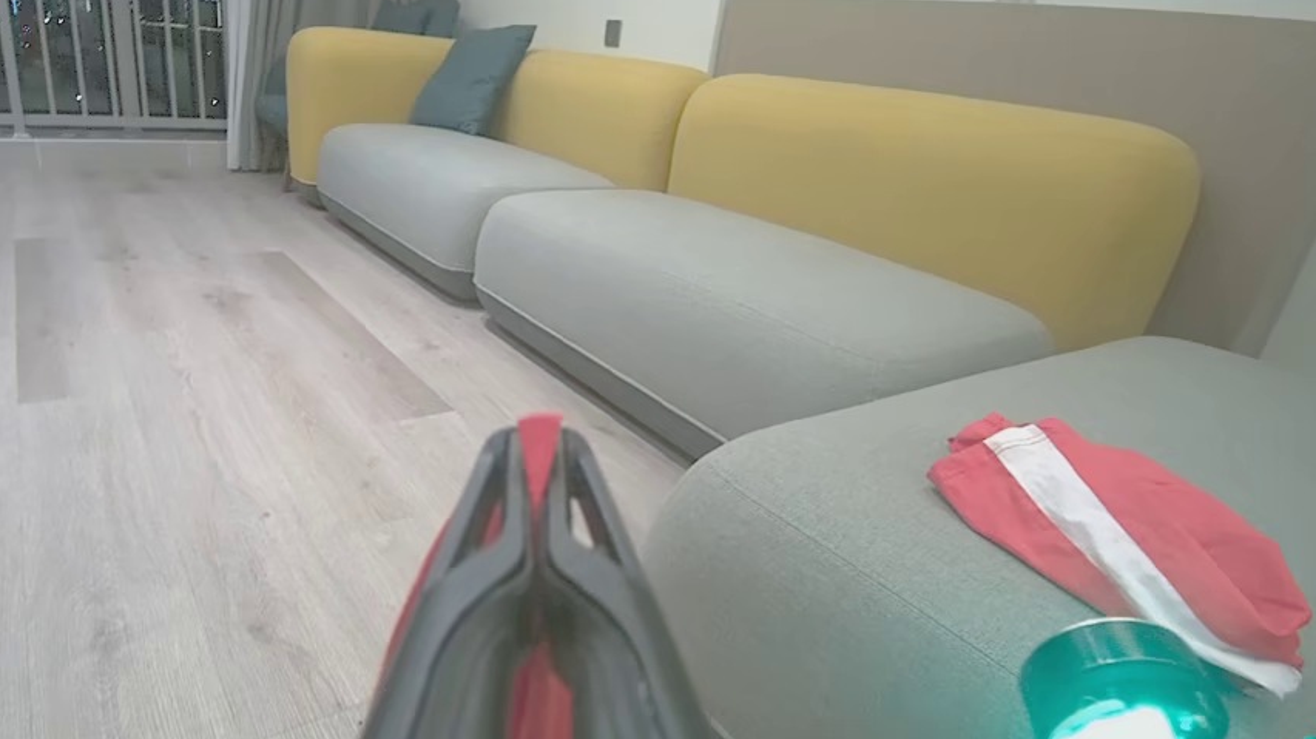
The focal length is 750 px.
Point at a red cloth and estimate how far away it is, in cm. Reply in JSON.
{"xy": [1012, 496], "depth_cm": 59.5}
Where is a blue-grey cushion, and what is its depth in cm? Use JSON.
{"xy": [463, 91], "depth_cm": 288.5}
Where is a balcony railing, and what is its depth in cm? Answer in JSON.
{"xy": [11, 22], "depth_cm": 333.1}
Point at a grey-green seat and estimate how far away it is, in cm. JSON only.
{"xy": [861, 619], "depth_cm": 58.6}
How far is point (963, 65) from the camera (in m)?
1.836
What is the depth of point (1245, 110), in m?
1.373
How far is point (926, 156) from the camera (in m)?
1.566
